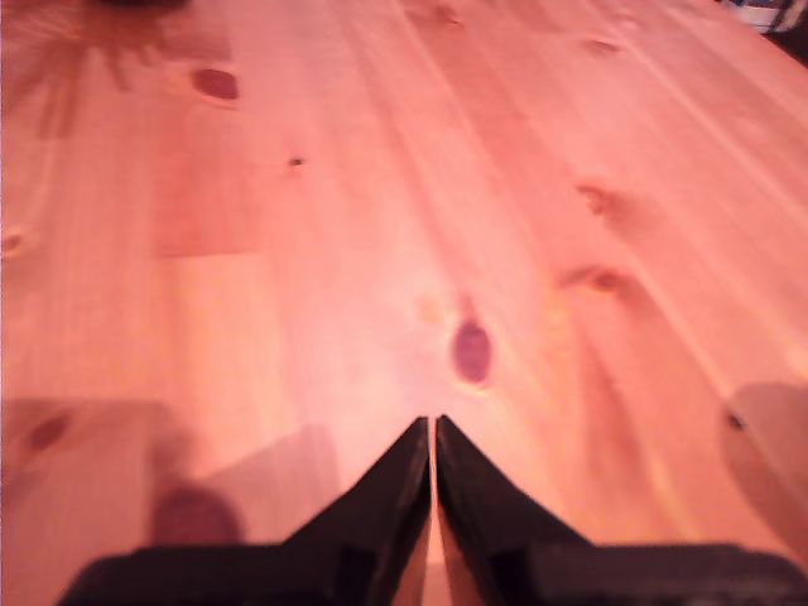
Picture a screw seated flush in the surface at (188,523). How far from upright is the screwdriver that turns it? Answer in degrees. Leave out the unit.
0
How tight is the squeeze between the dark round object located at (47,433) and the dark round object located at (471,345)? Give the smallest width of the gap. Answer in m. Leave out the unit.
0.15
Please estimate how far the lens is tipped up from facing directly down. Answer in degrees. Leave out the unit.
43
